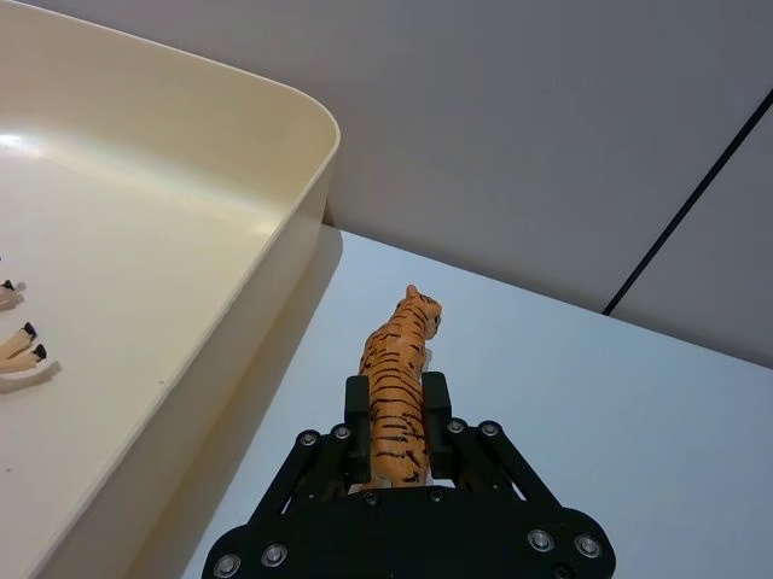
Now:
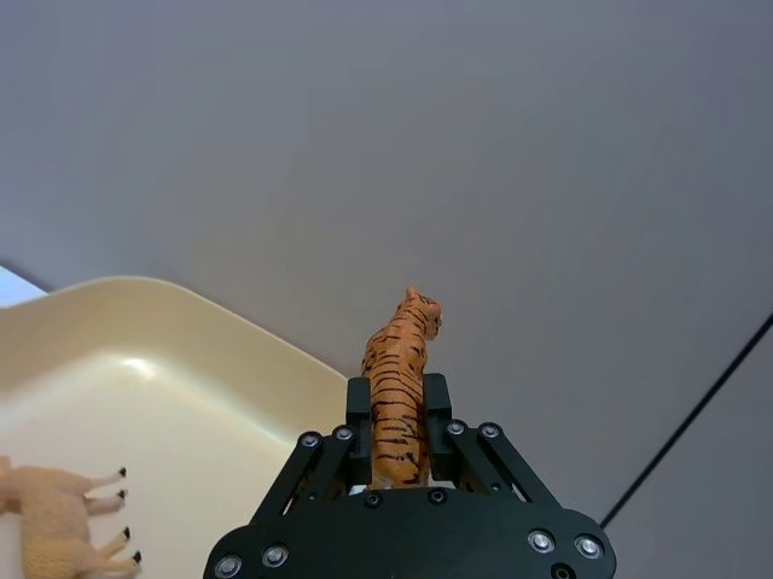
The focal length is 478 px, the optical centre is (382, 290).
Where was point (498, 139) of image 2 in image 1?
out of view
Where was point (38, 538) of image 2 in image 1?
out of view
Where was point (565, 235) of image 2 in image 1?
out of view
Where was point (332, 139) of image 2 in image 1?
out of view
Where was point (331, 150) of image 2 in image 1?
out of view
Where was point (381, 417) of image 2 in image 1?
moved
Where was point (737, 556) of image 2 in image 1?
out of view
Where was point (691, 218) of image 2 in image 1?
out of view
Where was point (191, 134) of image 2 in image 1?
out of view
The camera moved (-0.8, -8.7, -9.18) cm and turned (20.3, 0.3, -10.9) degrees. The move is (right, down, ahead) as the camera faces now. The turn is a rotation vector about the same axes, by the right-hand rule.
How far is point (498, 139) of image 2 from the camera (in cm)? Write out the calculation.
Match in image 1: out of view, so can't triangulate
Depth ≈ 26.4 cm
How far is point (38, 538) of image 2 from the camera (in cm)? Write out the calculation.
Match in image 1: out of view, so can't triangulate
Depth ≈ 25.5 cm
